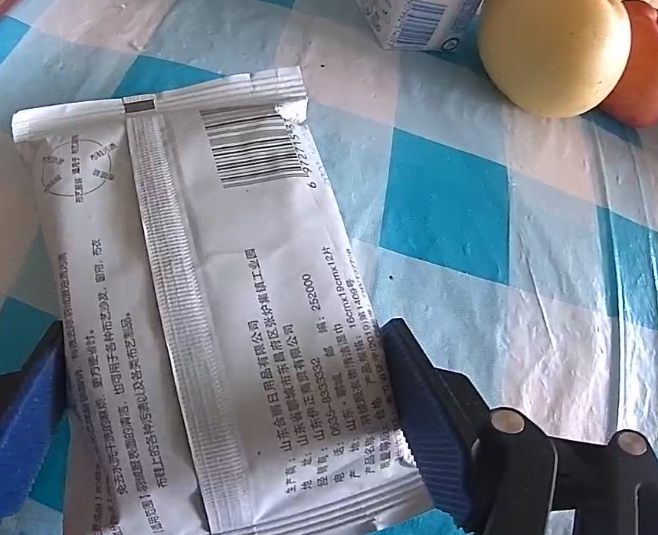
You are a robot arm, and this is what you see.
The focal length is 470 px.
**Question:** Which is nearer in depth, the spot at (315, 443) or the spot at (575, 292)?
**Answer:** The spot at (315, 443).

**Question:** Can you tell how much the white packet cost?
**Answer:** No, I can't tell its price from the photo.

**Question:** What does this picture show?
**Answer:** It shows a white printed packet between the gripper's blue and black fingers over a checked tablecloth, with round fruit-like items and part of a carton behind it.

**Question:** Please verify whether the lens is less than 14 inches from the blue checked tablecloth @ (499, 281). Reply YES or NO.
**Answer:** YES.

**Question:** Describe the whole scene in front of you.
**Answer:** A white sealed packet printed with Chinese text and a barcode sits between my gripper's blue and black fingers, above a table covered with a blue and white checked cloth. Near the top right are a pale yellow round item and a reddish one beside it, both looking like fruit. Part of a white and blue carton is visible at the top edge.

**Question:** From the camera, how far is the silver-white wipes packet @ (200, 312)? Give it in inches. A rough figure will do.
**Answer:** 4 inches.

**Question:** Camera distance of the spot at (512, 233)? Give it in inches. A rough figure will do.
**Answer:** 7 inches.

